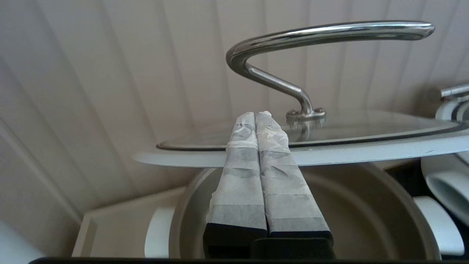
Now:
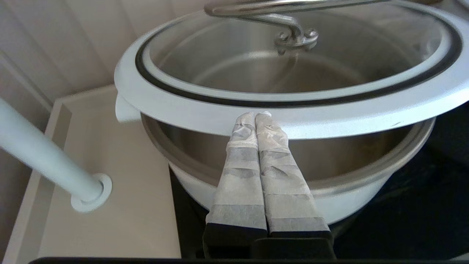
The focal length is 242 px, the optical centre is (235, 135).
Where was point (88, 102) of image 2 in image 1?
[114, 216]
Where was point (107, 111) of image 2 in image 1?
[131, 225]
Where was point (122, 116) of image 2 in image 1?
[151, 255]
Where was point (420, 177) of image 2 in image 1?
out of view
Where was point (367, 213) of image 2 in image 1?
out of view
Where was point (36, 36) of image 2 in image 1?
[80, 163]
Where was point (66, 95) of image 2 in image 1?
[95, 206]
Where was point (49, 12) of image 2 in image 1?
[95, 146]
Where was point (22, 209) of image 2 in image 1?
out of view
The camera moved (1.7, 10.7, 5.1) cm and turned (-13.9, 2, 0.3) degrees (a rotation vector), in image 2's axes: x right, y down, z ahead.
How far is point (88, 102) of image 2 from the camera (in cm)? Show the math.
Same point in image 1: (114, 216)
Lens distortion: small
Without the rotation = (114, 216) rotated by (13.9, -2, -0.3) degrees = (110, 156)
Shift in y = 156 - 102 = 54 px
Pixels from centre = 156 - 135 = 21 px
Depth = (focal length · move down - pixels from centre · move ahead) / shift = (242 · 10.7 - 21 · 5.1) / 54 = (2589.4 - 107.1) / 54 = 2482.3 / 54 = 46.0 cm
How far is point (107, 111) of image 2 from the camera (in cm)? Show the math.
Same point in image 1: (131, 225)
Lens distortion: small
Without the rotation = (131, 225) rotated by (13.9, -2, -0.3) degrees = (127, 164)
Shift in y = 164 - 111 = 53 px
Pixels from centre = 164 - 135 = 29 px
Depth = (focal length · move down - pixels from centre · move ahead) / shift = (242 · 10.7 - 29 · 5.1) / 53 = (2589.4 - 147.9) / 53 = 2441.5 / 53 = 46.1 cm
